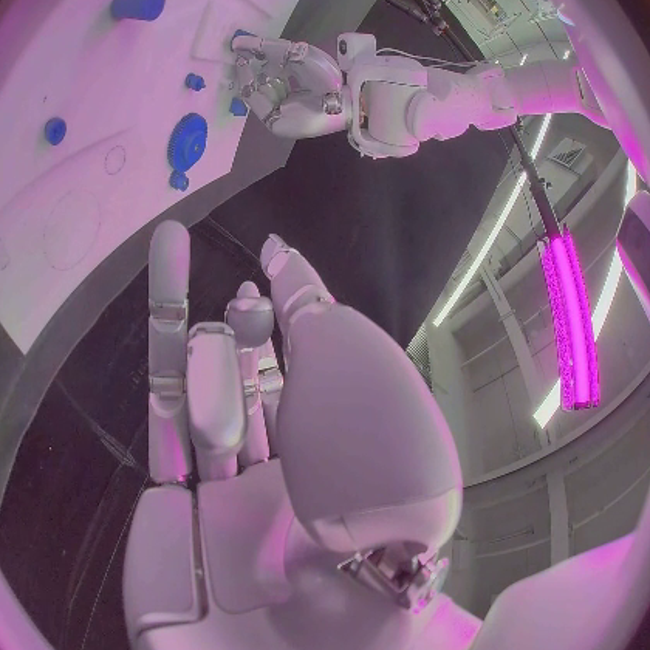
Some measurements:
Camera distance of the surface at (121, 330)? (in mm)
508mm

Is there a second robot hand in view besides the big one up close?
Yes, another robot hand is visible near the top.

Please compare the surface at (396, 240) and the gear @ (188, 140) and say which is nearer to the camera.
The gear @ (188, 140)

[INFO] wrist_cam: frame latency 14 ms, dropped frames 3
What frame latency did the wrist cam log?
The wrist cam logged a frame latency of 14 ms.

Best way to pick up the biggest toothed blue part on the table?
Pinch it gently by the rim.

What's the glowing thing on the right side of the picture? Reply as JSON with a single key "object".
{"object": "pink light bar"}

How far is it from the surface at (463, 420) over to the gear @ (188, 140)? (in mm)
2767mm

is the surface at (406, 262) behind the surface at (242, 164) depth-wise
Yes

